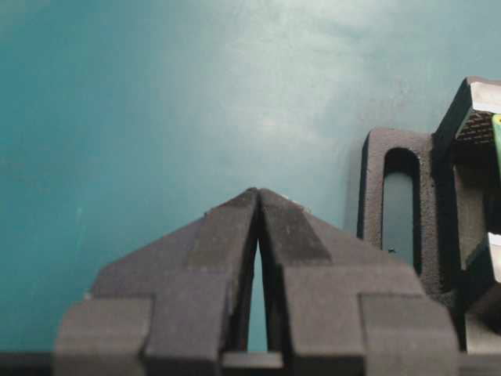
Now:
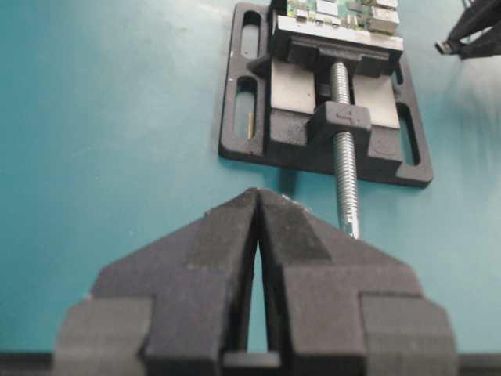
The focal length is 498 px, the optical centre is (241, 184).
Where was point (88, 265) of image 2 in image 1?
out of view
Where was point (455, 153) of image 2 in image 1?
out of view
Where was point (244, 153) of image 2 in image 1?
out of view
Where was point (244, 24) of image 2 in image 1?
[385, 172]
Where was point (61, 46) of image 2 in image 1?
[32, 258]
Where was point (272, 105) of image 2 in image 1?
out of view
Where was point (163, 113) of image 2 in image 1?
out of view
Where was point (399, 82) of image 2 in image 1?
out of view
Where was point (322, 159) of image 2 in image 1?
out of view
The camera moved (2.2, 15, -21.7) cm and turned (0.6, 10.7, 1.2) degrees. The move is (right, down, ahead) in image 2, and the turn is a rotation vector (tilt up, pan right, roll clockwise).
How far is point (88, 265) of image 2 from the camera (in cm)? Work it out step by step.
Same point in image 1: out of view, so can't triangulate
Depth ≈ 29.7 cm
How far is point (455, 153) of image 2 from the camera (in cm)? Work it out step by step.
Same point in image 1: out of view, so can't triangulate
Depth ≈ 42.0 cm
